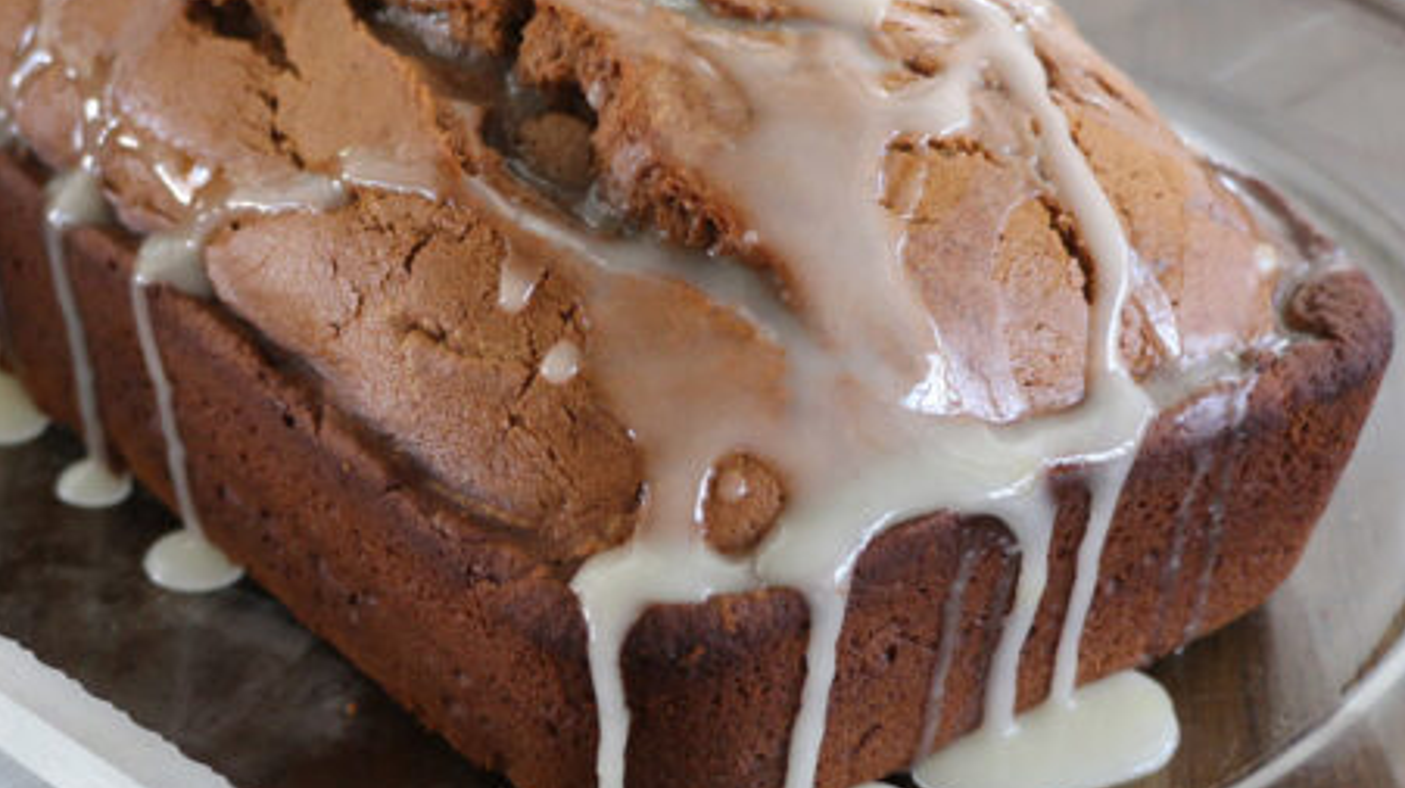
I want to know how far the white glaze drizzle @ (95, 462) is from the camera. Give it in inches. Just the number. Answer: 22.4
